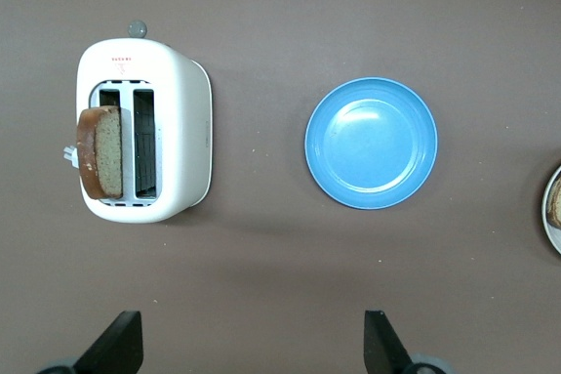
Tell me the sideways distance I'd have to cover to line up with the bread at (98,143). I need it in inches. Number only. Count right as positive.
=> -7.1
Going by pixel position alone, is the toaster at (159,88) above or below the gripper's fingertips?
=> above
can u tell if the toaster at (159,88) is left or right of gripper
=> left
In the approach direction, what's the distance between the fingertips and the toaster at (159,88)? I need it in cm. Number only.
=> 28.8
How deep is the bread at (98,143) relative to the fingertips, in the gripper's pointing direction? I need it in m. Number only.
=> 0.240
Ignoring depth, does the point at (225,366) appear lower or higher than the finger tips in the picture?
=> lower
